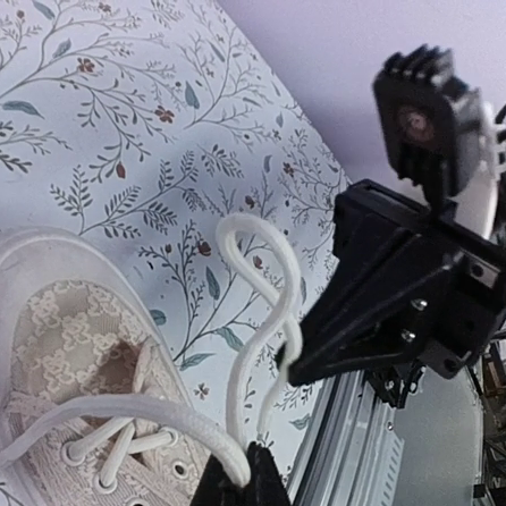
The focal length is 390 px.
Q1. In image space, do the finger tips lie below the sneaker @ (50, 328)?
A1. yes

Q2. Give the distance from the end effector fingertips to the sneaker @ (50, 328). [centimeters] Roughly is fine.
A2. 9 centimeters

